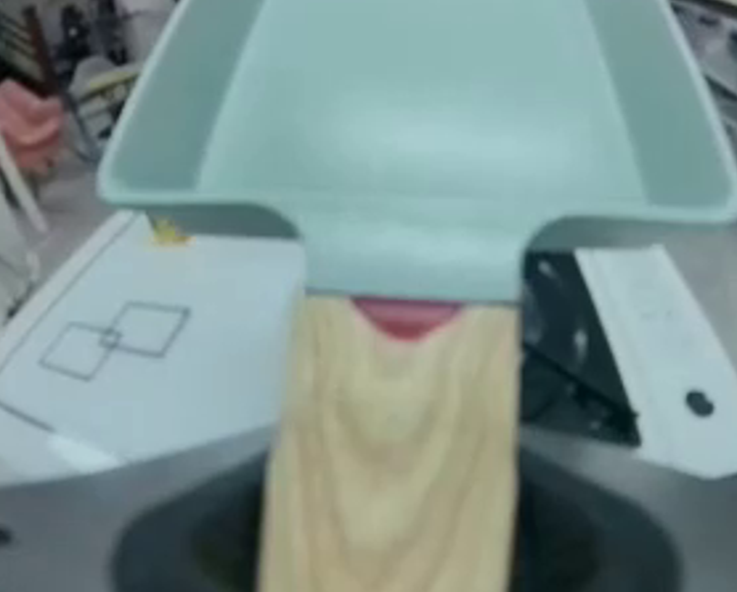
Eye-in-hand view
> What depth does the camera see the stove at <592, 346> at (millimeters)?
249 mm
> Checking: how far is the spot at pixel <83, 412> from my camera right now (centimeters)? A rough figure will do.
36 cm
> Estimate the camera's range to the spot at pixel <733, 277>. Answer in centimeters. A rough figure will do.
130 cm
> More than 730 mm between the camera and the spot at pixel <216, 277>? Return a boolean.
false
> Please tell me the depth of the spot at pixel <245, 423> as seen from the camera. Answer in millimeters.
345 mm
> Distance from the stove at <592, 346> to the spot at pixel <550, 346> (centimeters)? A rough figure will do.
3 cm
